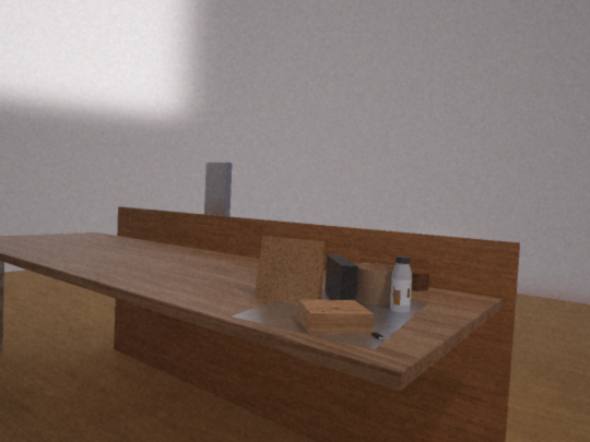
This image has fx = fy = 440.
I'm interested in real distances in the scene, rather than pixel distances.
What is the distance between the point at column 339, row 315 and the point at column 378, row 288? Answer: 10.2 inches
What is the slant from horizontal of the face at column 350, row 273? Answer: 90 degrees
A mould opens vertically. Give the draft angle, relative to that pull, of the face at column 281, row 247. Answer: 11 degrees
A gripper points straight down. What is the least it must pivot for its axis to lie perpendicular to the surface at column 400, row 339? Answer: 0 degrees
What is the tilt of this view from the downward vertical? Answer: 87 degrees
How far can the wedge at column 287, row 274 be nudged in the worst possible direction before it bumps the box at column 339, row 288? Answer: 1.2 inches
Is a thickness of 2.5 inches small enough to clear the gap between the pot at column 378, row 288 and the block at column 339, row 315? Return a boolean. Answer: true
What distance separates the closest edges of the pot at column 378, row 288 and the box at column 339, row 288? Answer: 0.7 inches
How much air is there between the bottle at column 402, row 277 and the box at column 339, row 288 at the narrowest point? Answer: 3.4 inches
